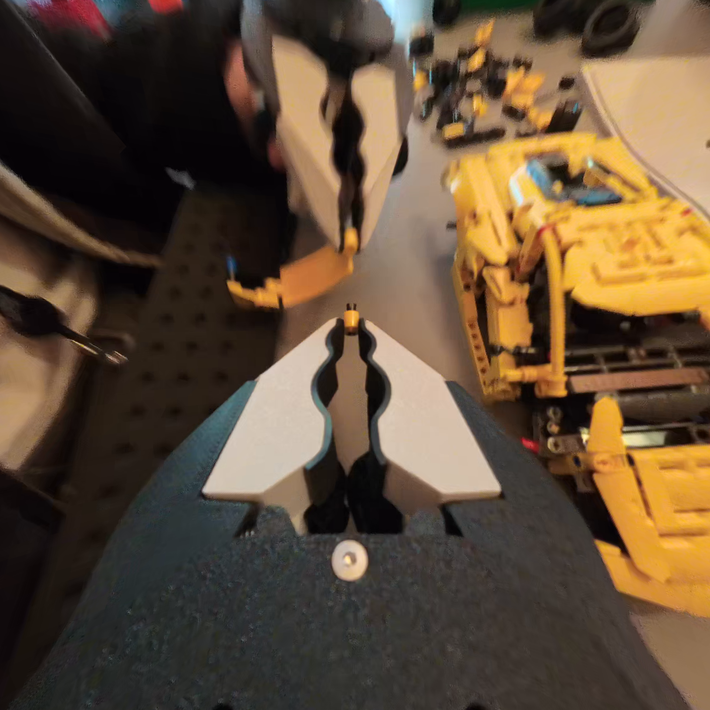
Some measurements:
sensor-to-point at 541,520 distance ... 2.3 in
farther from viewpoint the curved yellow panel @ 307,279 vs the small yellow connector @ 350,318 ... the curved yellow panel
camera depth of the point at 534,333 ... 6.1 in
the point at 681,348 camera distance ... 5.5 in
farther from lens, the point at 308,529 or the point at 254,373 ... the point at 254,373
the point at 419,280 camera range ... 8.8 in
